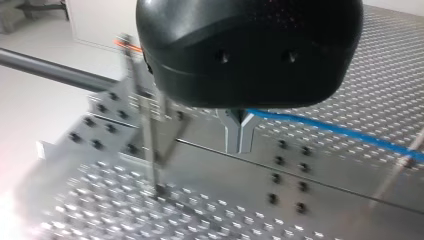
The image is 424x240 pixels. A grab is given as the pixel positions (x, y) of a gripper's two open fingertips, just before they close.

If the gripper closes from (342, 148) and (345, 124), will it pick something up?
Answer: Yes

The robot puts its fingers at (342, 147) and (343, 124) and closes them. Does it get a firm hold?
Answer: Yes

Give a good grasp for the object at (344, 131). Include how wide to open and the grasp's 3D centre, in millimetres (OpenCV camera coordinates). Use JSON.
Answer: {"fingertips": [[331, 144], [334, 121]], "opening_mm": 52, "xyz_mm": [165, 8, 425]}

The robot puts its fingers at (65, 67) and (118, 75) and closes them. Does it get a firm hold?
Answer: No

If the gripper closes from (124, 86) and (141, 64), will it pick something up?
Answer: Yes

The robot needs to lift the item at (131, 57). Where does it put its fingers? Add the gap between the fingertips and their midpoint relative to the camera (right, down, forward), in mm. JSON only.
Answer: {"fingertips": [[122, 84], [148, 76]], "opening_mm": 22, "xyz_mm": [-59, -35, 230]}

